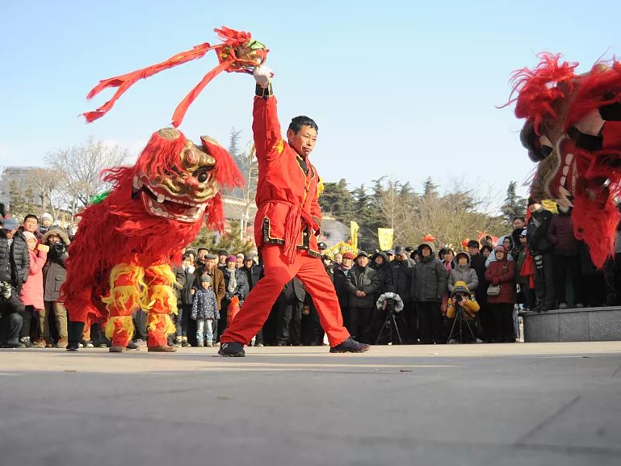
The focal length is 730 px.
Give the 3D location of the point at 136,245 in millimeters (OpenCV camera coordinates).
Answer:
(-1656, 116, 7046)

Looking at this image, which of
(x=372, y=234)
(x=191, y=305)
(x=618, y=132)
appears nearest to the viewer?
(x=618, y=132)

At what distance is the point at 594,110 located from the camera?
4391mm

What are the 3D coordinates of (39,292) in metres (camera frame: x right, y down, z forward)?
(-4.00, 0.88, 10.94)

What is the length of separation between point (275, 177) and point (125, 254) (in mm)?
2021

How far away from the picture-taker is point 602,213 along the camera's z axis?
475 centimetres

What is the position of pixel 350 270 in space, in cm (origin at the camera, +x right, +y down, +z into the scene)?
(75, 69, 1360)

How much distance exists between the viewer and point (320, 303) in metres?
6.23

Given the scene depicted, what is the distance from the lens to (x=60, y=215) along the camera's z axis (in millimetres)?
39956

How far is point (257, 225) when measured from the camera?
5.97 meters

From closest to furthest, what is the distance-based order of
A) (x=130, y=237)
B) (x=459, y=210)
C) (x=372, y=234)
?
1. (x=130, y=237)
2. (x=459, y=210)
3. (x=372, y=234)

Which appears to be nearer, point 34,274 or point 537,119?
point 537,119

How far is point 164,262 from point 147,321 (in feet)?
2.04

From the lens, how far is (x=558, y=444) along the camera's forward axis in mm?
1631

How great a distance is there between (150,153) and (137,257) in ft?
3.46

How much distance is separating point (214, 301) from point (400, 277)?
350cm

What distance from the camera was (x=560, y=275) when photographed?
11499 millimetres

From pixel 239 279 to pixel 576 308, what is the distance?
19.4ft

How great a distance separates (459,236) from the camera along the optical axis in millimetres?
43108

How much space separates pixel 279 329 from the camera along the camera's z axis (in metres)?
12.5

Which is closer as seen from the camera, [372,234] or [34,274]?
[34,274]

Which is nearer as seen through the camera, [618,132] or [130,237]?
[618,132]

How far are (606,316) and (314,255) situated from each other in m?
6.22
